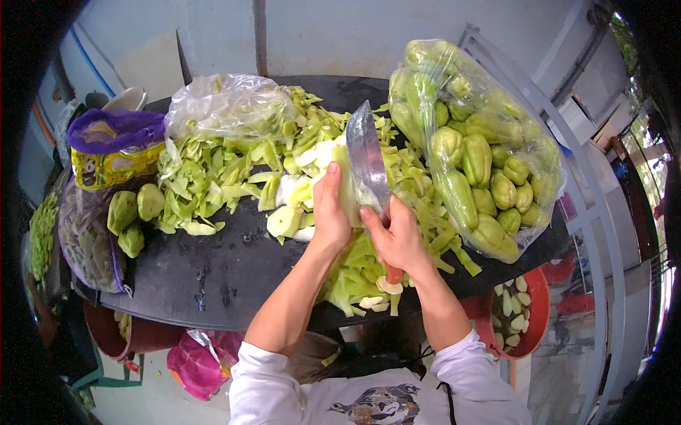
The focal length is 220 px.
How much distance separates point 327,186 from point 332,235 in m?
0.060

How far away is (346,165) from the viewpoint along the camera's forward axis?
0.274 meters

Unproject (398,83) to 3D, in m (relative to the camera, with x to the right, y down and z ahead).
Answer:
(0.117, -0.307, 0.452)

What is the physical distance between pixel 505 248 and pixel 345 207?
0.379 meters

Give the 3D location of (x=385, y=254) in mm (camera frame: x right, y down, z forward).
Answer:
(50, 60, 292)

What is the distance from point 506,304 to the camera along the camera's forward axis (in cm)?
71.4

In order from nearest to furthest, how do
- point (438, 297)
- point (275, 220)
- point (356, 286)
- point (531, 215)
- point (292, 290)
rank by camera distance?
point (292, 290)
point (438, 297)
point (356, 286)
point (275, 220)
point (531, 215)

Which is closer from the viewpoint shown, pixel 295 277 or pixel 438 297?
pixel 295 277

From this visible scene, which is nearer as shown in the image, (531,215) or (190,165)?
(190,165)

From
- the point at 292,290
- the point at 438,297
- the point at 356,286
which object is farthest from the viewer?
the point at 356,286

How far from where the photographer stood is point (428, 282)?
30.0 cm

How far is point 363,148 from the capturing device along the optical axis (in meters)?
0.273

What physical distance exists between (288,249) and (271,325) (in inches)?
6.16

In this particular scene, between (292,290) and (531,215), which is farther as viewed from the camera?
(531,215)

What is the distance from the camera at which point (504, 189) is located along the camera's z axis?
417 millimetres

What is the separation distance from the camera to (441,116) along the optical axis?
45.0 cm

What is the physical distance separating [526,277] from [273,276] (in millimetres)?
1146

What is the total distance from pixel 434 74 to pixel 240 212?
51.8 centimetres

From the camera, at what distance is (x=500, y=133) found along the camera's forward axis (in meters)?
0.426

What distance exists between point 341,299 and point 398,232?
0.157m

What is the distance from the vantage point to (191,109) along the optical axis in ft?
1.149

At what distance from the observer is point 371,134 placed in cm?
26.8

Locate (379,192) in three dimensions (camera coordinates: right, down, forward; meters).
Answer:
(0.042, -0.025, 0.298)
